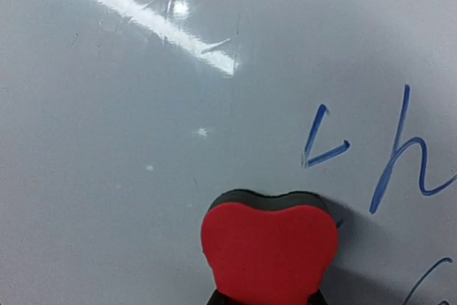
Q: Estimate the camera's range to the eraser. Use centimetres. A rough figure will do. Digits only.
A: 8
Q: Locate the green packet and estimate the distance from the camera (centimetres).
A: green packet not visible
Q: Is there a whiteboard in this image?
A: yep
